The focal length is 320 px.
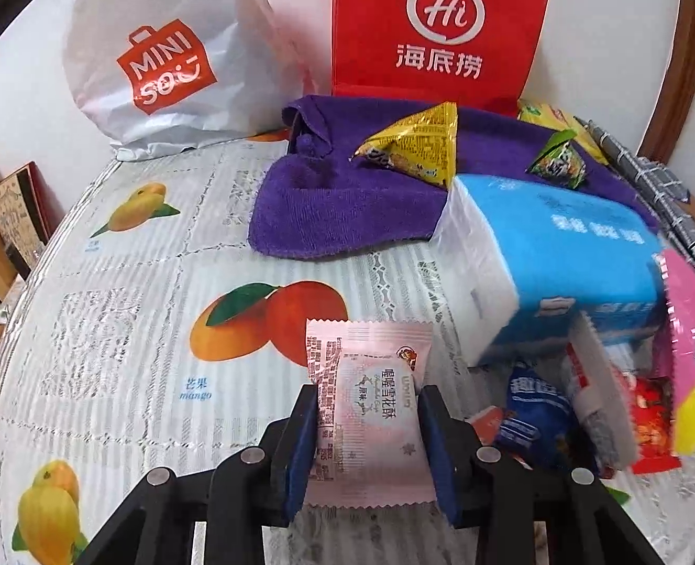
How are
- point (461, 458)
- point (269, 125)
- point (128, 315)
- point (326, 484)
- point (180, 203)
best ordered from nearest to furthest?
point (461, 458) < point (326, 484) < point (128, 315) < point (180, 203) < point (269, 125)

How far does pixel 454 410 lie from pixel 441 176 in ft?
0.581

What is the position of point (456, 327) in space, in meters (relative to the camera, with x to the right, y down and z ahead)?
(0.055, 0.022, 0.156)

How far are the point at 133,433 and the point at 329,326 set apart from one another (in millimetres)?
108

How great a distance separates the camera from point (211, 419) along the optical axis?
12.3 cm

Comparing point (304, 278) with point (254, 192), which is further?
point (254, 192)

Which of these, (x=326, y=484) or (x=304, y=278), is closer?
(x=326, y=484)

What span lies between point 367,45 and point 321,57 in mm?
122

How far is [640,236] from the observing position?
13.3 centimetres

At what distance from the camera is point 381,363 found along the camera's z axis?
11.3 centimetres

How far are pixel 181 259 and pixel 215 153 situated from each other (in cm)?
15.4

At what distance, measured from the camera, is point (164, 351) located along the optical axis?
14.4cm

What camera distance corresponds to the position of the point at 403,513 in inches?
3.88

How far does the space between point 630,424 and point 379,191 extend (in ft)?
0.530

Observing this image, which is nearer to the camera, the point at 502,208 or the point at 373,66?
the point at 502,208

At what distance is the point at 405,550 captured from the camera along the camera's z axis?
0.286ft

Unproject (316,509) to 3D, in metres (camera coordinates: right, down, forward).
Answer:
(-0.013, 0.085, 0.100)

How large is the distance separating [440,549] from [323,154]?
28.6 cm

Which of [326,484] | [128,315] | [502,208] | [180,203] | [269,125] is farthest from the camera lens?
[269,125]

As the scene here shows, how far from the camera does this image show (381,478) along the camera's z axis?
87 millimetres

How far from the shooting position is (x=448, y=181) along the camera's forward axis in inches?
9.29

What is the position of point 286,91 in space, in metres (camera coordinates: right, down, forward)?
(-0.068, -0.205, 0.297)

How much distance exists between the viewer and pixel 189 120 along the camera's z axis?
0.906ft
